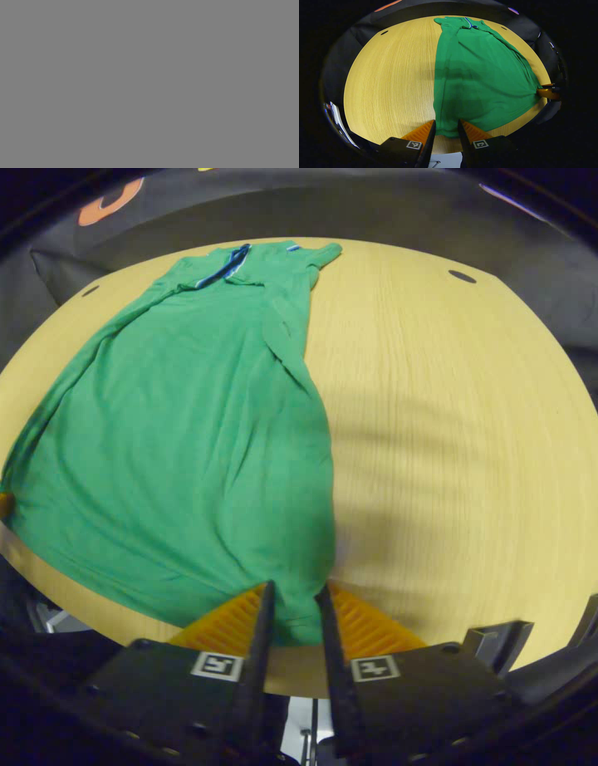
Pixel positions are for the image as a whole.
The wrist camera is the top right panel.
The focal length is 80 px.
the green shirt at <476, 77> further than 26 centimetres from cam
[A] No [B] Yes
A
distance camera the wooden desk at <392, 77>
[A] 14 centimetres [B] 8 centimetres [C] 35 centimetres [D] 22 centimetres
A
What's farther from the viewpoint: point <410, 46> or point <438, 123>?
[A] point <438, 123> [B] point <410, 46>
B
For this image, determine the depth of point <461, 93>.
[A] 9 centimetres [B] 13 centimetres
B
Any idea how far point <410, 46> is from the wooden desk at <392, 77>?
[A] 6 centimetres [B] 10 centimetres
B
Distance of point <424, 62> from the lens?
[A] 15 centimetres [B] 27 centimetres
A
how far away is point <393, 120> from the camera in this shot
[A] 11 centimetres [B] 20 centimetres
A
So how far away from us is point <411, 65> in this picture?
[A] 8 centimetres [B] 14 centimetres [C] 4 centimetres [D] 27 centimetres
B
